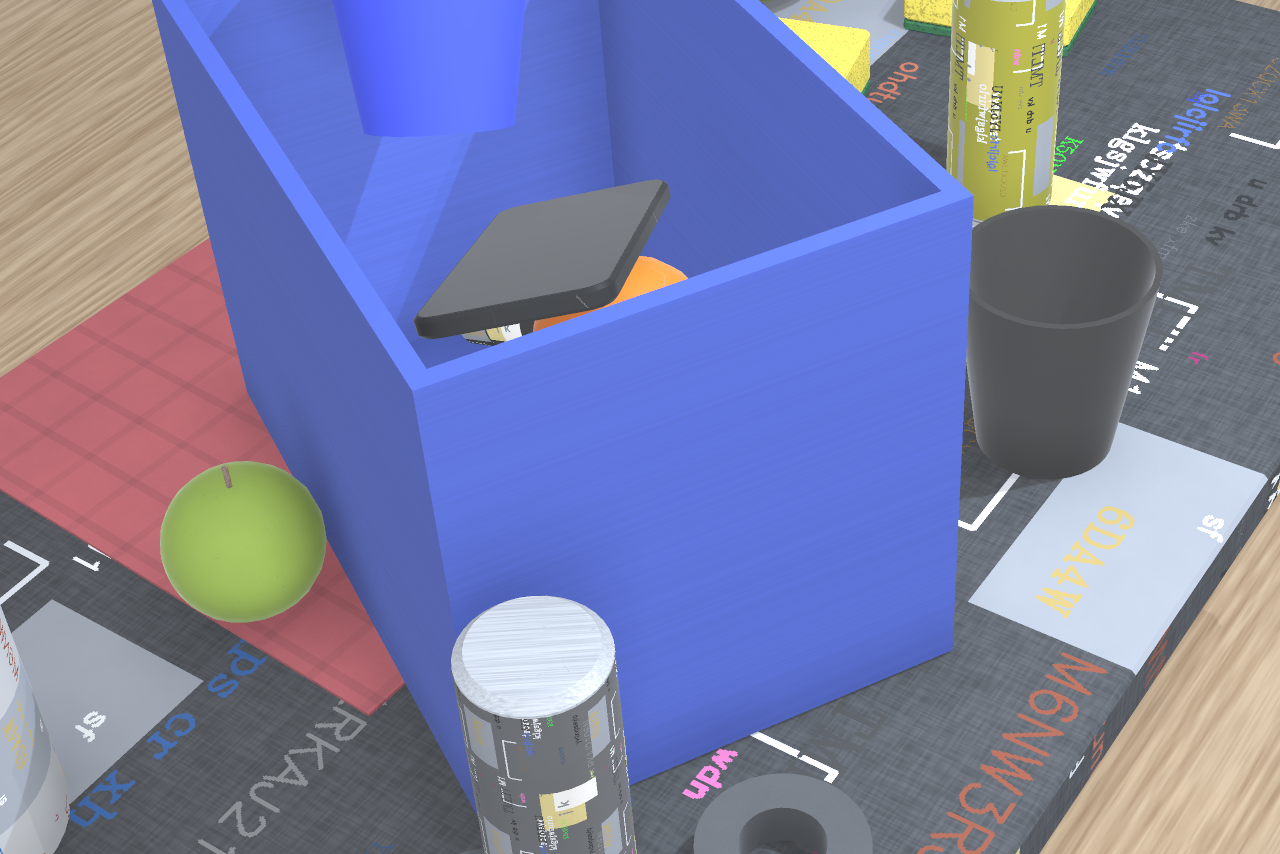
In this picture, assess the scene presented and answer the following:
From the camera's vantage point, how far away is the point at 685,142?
35.71 inches

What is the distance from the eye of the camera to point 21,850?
77.3cm

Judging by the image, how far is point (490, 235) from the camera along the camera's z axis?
0.842 m

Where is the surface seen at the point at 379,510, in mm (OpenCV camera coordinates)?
(-95, 30, 770)

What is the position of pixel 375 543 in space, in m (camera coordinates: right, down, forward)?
(-0.100, 0.044, 0.803)

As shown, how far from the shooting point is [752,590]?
0.770 metres

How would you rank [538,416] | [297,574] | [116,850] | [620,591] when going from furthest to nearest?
[297,574], [116,850], [620,591], [538,416]

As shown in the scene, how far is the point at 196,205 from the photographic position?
2288 millimetres

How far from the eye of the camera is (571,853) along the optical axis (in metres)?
0.710

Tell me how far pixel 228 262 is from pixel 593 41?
0.193 meters

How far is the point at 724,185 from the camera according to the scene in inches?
34.74

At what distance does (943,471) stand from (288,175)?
0.259 meters

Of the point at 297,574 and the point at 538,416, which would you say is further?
the point at 297,574

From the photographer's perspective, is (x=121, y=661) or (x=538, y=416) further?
(x=121, y=661)

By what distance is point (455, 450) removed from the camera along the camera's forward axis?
66.6 centimetres

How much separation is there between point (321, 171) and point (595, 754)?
1.163 ft

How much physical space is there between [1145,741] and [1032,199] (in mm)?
723
